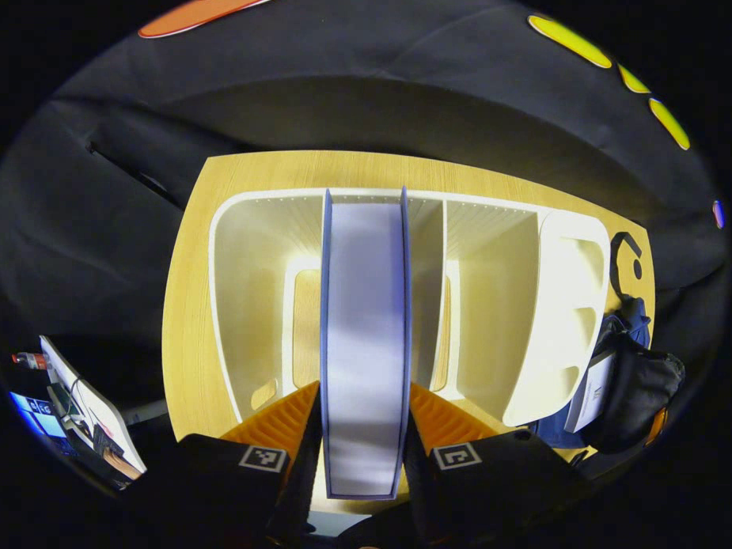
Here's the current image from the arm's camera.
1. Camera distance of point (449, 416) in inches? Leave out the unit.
3.6
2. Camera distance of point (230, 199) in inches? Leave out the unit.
6.0
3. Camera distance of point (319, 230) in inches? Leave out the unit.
8.8
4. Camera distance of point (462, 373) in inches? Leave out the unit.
11.4
